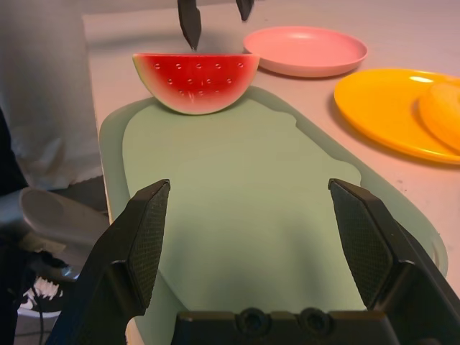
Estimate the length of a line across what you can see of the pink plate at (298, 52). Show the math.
Real size ≈ 17.9 cm
Edges: (249, 52), (366, 52)
Size in pixels = 366 − 249 = 117 px
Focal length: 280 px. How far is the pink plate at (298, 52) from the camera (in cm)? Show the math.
Depth = focal length × real size ÷ size in pixels = 280 × 17.9 ÷ 117 = 42.8 cm
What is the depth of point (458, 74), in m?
0.399
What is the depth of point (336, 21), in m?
0.616
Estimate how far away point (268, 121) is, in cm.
31.6
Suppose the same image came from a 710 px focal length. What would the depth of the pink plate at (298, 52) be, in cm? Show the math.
Depth = focal length × real size ÷ size in pixels = 710 × 17.9 ÷ 117 = 108.6 cm
